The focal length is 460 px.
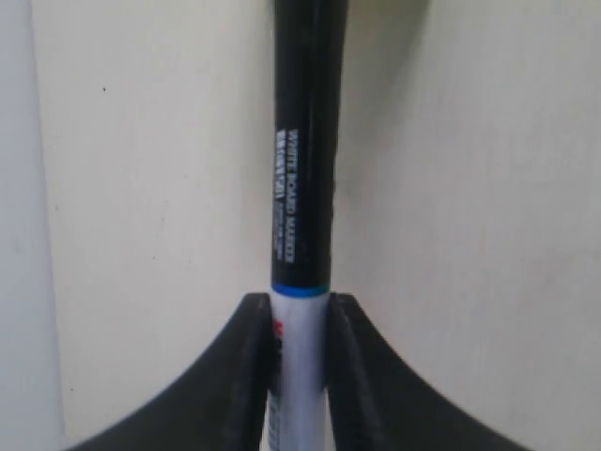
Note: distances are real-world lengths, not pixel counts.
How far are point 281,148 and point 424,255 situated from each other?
57 millimetres

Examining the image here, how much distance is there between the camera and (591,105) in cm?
9.9

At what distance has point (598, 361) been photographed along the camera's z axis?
0.340 feet

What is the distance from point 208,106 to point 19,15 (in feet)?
0.518

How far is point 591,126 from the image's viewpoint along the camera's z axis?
99mm

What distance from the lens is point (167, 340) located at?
0.699 feet

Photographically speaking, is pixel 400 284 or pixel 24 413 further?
pixel 24 413

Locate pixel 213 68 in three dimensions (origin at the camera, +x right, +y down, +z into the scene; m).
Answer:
(-0.032, -0.051, 0.172)

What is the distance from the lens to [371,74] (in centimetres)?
13.1

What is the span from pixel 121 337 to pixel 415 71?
7.79 inches

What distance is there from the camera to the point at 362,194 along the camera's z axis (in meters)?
0.137

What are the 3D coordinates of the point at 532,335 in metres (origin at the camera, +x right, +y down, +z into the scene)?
(0.056, 0.031, 0.112)

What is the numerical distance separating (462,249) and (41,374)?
0.290 m

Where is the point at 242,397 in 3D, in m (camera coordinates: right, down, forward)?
(-0.009, 0.030, 0.072)

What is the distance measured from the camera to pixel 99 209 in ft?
0.784

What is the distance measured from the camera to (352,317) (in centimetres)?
10.1

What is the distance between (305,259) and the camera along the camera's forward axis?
95 mm

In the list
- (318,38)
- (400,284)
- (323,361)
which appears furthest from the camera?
(400,284)

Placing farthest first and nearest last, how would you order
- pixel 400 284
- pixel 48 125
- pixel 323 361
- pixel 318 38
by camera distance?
pixel 48 125
pixel 400 284
pixel 323 361
pixel 318 38

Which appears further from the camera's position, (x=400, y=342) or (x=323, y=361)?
(x=400, y=342)

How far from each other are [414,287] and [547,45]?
0.068m

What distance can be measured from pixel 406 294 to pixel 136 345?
0.507 feet

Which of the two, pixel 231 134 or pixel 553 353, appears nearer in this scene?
pixel 553 353
